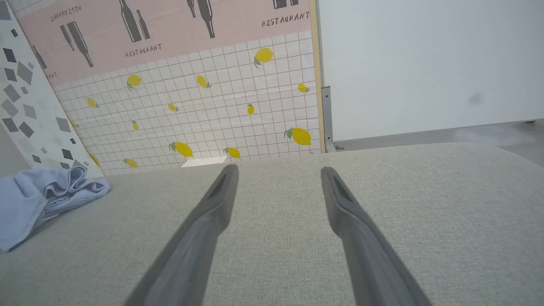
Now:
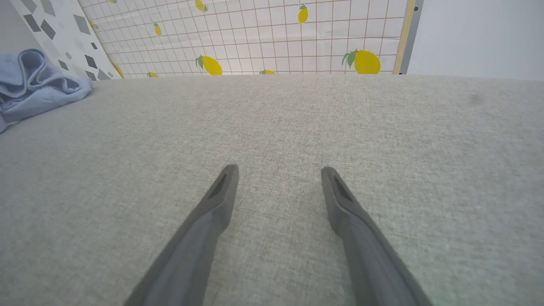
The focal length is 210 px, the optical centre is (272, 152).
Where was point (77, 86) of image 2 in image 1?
[102, 186]
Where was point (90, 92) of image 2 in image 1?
[110, 189]
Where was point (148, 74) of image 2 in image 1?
[125, 160]
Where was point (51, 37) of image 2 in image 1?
[28, 136]
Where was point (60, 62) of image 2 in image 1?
[34, 156]
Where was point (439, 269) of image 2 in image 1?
[287, 236]
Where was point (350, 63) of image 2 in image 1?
[289, 137]
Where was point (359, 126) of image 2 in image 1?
[272, 191]
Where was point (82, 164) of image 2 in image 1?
[137, 231]
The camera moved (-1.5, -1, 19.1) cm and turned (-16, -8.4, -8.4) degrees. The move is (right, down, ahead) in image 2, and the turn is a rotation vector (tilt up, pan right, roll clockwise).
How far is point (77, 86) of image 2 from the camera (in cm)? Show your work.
Match in image 1: (102, 186)
Lens distortion: too large to triangulate
Depth ≈ 28.4 cm
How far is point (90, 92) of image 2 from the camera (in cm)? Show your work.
Match in image 1: (110, 189)
Lens distortion: too large to triangulate
Depth ≈ 30.4 cm
